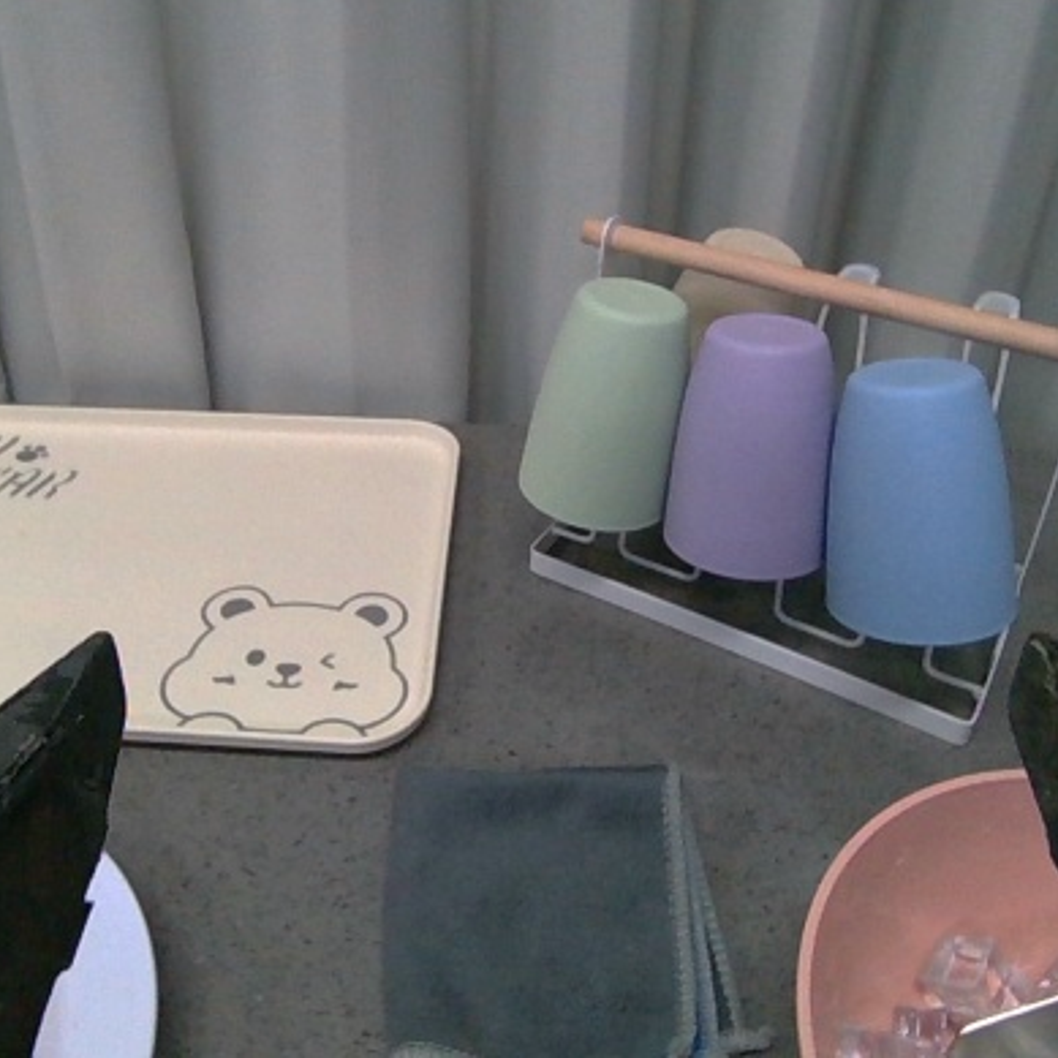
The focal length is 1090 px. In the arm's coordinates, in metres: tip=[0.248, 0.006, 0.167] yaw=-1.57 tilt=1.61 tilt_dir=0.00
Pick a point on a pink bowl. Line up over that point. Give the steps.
Pink bowl: pixel (945, 926)
Where the gripper would land: below the picture
Offset right in the picture ≈ 0.151 m
Offset up in the picture ≈ 0.162 m
Picture right, in the arm's axes = (cos(yaw), sin(yaw)) = (cos(-1.57), sin(-1.57)) = (0.001, -1.000)
Picture up, in the arm's axes = (-sin(yaw), cos(yaw)) = (1.000, 0.001)
Move = offset right × picture right + offset up × picture up = 0.151 × (0.001, -1.000) + 0.162 × (1.000, 0.001) = (0.162, -0.151) m
New position = tip + move = (0.248, 0.006) + (0.162, -0.151) = (0.410, -0.145) m
Length of the move = √(0.162² + (-0.151)²) = 0.221 m
Already lined up (within 0.02 m)? 0.221 ≥ 0.02, so no
